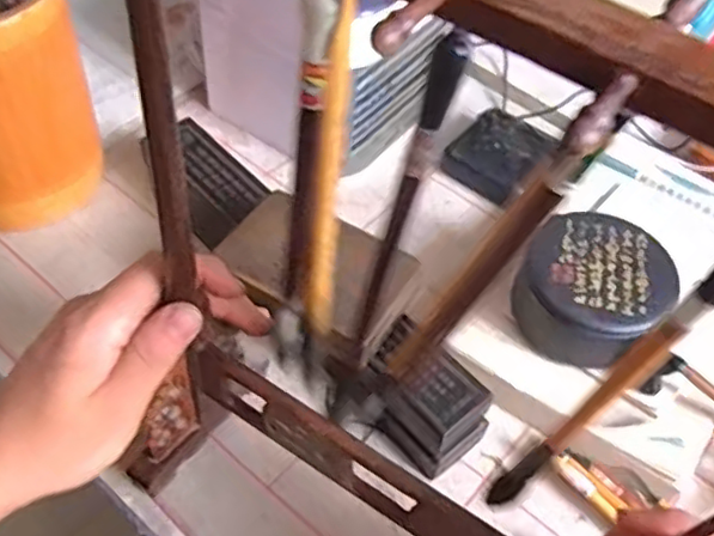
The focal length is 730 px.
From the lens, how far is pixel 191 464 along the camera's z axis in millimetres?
447

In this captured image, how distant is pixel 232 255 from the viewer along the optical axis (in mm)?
454

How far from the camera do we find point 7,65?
46.2 centimetres

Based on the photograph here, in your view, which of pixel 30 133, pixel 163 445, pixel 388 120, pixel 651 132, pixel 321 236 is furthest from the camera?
pixel 651 132

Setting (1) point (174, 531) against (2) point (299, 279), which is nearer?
(2) point (299, 279)

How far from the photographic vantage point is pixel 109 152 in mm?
634

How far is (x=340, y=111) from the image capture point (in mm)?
245

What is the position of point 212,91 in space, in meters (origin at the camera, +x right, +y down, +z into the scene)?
(-0.129, -0.157, 0.656)

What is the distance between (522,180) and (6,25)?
40.6cm

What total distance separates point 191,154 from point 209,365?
229 mm

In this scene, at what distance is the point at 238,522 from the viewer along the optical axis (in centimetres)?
43.0

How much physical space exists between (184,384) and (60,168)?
0.24 m

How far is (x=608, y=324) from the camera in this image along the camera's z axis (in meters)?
0.46

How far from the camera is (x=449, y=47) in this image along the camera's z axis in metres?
0.18

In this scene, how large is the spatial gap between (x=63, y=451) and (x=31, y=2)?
0.29 metres

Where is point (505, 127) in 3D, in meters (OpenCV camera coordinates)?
(0.129, -0.122, 0.643)

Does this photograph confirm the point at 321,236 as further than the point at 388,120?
No

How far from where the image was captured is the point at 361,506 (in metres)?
0.45

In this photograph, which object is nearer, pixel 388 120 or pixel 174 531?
pixel 174 531

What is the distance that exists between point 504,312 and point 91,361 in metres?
0.29

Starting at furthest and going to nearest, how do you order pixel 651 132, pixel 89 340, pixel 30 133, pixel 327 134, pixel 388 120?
1. pixel 651 132
2. pixel 388 120
3. pixel 30 133
4. pixel 89 340
5. pixel 327 134

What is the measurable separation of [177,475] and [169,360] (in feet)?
0.43

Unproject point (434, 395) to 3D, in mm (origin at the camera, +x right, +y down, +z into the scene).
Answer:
(47, 78, 444)
